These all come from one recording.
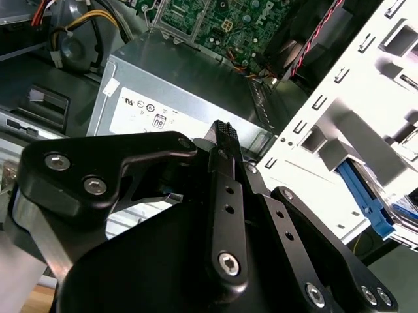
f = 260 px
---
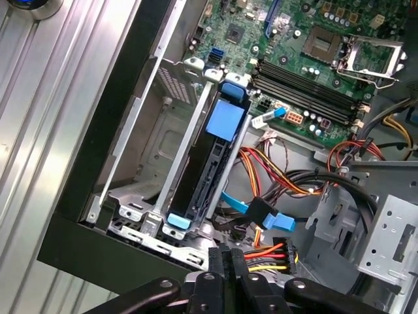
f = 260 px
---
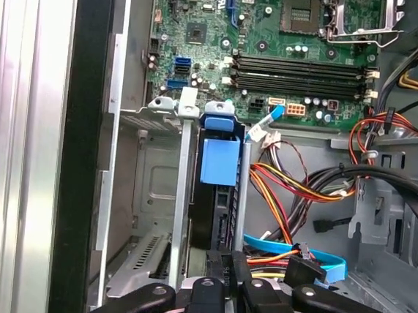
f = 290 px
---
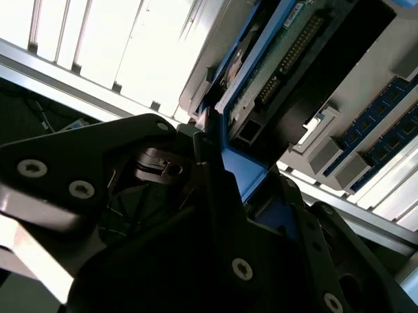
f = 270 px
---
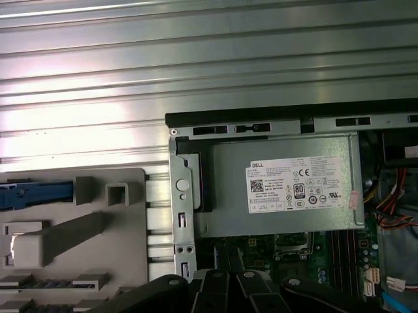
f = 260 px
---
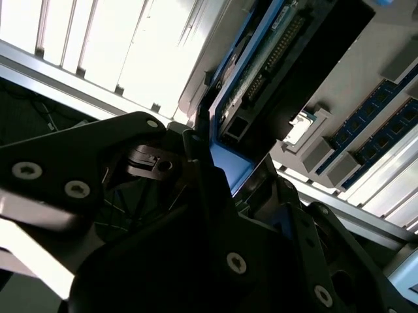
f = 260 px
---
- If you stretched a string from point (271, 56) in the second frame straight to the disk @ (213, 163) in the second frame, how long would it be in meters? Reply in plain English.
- Roughly 0.210 m in a straight line.
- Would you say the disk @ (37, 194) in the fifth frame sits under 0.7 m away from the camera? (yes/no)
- yes
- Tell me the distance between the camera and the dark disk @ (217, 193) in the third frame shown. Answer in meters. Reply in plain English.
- 0.175 m, roughly.
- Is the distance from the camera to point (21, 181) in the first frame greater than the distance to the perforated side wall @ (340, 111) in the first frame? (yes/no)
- no
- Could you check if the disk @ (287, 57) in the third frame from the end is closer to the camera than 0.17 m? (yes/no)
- yes
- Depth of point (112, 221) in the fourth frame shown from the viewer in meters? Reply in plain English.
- It's roughly 1.469 m from the lens.
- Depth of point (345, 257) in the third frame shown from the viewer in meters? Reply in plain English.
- I'd estimate 0.328 m.
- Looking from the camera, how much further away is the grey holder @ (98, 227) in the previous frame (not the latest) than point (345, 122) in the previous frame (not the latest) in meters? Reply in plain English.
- 0.154 m more distance.
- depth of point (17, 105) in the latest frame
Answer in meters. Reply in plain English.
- I'd say 1.150 m.
